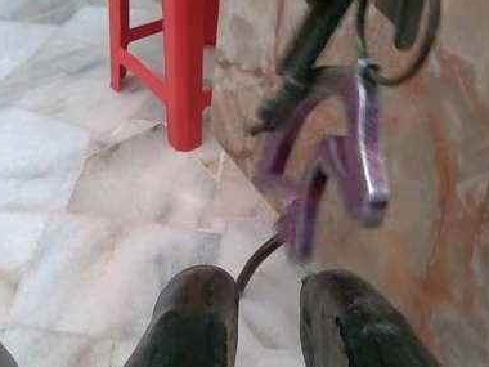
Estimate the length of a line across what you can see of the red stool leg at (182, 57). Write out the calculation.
Physical span ≈ 7.6 cm
Opposite edges: (164, 58), (202, 57)
Span in pixels = √((202 − 164)² + (58 − 57)²) = 38 px
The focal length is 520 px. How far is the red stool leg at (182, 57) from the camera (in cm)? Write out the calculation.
Distance = focal length × physical span / span in pixels = 520 × 7.6 / 38 = 104.0 cm
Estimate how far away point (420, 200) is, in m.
0.538
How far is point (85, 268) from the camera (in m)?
0.991
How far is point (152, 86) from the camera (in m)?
1.164
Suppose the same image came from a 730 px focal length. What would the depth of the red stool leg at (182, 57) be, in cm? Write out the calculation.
Distance = focal length × physical span / span in pixels = 730 × 7.6 / 38 = 146.0 cm
